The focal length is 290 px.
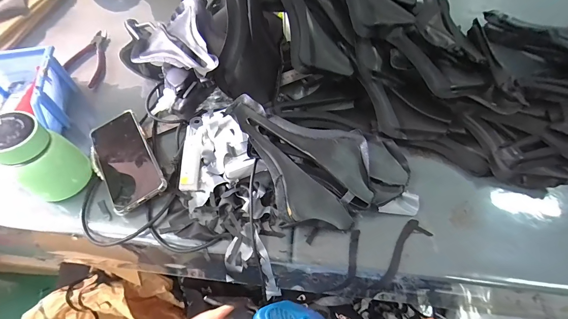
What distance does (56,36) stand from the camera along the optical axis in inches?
27.23

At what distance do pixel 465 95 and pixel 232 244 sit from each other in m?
0.430

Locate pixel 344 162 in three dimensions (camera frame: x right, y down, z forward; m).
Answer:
(0.085, 0.004, 0.408)

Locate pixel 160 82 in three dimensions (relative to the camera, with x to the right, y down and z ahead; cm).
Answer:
(-23.1, -14.4, 53.9)

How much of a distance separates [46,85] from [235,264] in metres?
0.431

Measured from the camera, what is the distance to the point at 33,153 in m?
0.361

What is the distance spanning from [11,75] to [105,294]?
56.1cm

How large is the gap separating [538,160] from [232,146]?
459 millimetres

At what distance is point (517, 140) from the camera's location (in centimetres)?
47.8

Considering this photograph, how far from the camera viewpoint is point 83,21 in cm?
72.8

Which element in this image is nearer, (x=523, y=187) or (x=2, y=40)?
(x=523, y=187)

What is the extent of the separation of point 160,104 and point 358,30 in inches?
14.21

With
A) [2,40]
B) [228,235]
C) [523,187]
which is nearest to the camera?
[228,235]

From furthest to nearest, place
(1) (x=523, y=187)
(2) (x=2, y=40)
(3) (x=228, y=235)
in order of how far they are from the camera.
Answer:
(2) (x=2, y=40), (1) (x=523, y=187), (3) (x=228, y=235)

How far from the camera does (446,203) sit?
1.577 feet

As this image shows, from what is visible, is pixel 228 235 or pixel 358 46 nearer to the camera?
pixel 228 235

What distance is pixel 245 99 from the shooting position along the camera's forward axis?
42.4 centimetres

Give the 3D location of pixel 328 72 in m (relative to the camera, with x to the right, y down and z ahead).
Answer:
(0.075, -0.146, 0.484)

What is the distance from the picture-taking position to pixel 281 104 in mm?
501

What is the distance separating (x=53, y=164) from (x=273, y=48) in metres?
0.376

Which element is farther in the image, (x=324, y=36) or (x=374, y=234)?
(x=324, y=36)

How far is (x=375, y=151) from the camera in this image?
426 mm

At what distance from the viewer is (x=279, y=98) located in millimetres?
519
